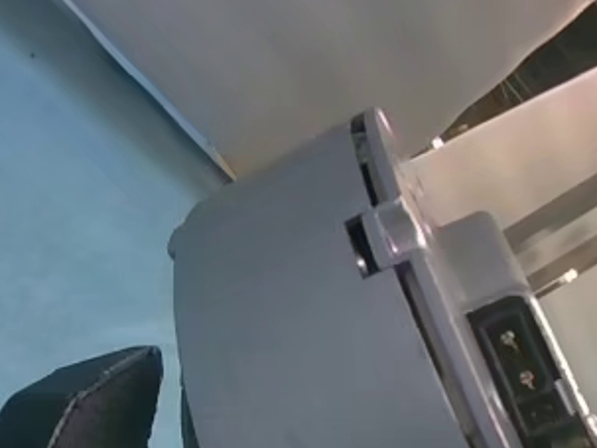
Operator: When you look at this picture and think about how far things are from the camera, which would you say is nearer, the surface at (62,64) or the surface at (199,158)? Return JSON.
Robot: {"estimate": "surface at (62,64)"}
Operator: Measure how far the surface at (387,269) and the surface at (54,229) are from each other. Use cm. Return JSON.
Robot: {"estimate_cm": 28.3}
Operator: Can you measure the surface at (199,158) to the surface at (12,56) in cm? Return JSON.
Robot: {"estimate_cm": 28.1}
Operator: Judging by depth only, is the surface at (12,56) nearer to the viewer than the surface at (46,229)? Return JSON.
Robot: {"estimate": false}
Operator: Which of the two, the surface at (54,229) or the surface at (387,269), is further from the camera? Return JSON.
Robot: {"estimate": "surface at (54,229)"}
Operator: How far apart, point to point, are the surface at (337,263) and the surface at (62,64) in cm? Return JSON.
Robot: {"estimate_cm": 46.8}
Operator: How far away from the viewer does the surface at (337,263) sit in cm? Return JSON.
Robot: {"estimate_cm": 8.1}
